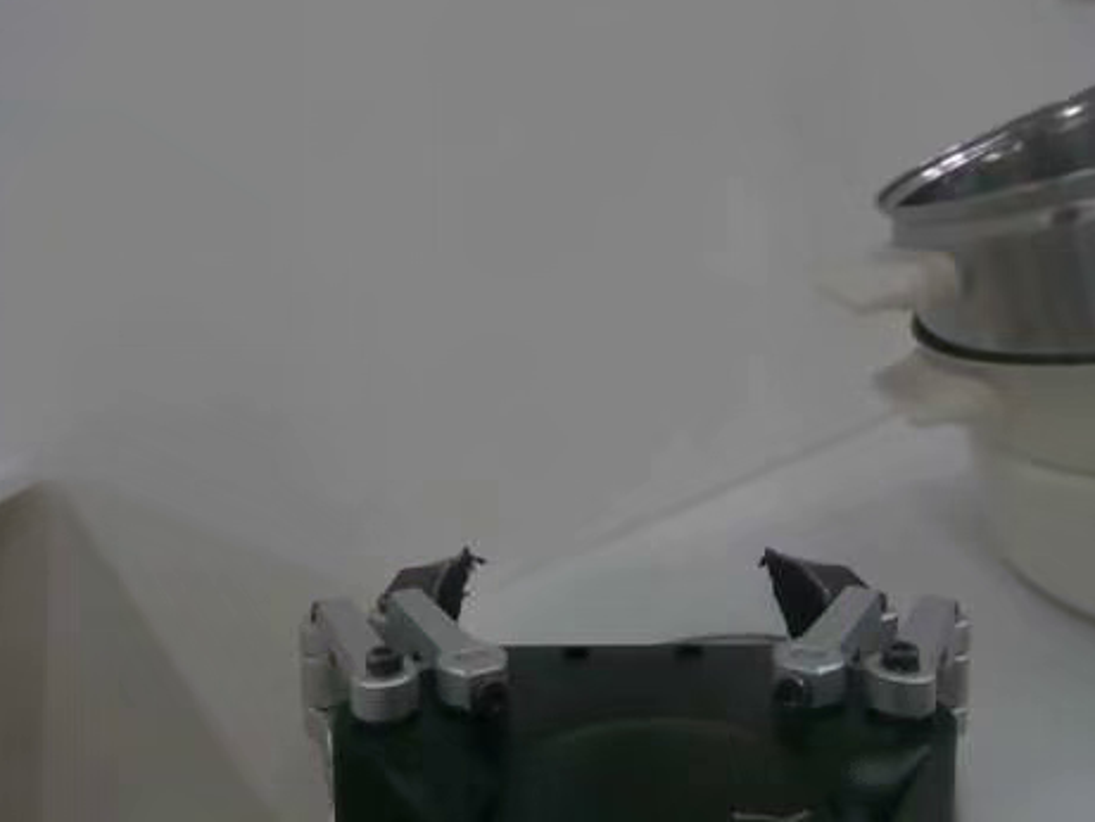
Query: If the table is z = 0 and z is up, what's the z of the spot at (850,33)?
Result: Roughly 0.311 m.
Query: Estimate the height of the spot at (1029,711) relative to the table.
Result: Roughly 0.000 m.
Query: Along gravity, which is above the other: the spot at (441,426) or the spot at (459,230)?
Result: The spot at (459,230).
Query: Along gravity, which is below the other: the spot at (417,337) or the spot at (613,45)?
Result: The spot at (417,337).
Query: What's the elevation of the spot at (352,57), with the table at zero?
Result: Roughly 0.445 m.
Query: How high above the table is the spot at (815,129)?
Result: Roughly 0.256 m.
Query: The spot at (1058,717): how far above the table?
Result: Roughly 0.000 m.
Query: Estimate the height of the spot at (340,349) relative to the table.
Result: Roughly 0.248 m.
